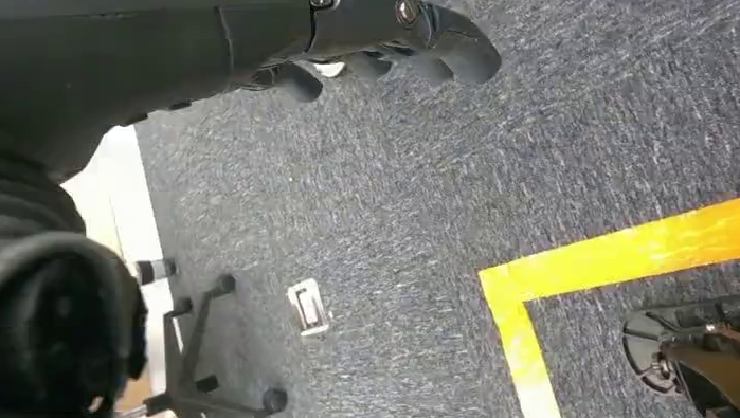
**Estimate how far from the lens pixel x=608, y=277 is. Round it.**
Roughly 0.49 meters.

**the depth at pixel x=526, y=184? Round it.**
Roughly 0.54 meters.

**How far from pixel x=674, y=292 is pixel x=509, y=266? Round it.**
Roughly 0.18 meters.

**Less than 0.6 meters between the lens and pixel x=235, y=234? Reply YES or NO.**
NO.

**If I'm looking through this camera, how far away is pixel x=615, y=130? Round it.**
Roughly 0.47 meters.

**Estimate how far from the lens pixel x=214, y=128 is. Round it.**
Roughly 1.02 meters.

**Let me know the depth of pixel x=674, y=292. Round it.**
Roughly 0.44 meters.

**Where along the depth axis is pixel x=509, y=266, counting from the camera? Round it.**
Roughly 0.57 meters.

